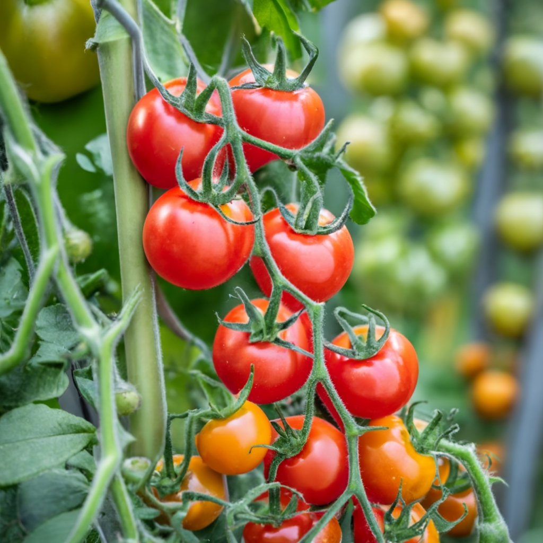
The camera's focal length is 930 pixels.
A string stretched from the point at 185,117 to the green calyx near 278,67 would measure 4.3 centimeters.
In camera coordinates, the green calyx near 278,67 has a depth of 36.2 centimeters.
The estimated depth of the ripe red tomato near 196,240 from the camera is 33.9 centimeters.
